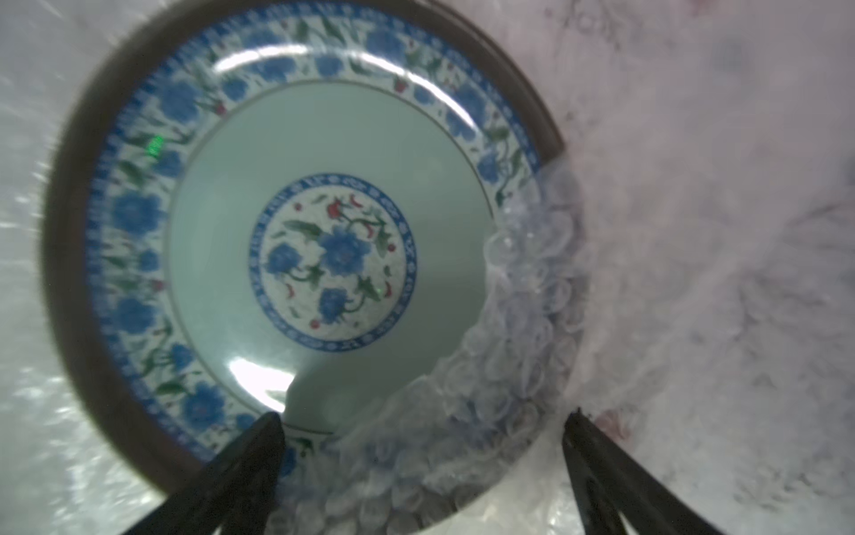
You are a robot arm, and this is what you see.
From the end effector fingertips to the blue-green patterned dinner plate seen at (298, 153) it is 9 cm.
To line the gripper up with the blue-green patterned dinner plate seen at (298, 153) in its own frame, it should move 4 cm left and 7 cm up.
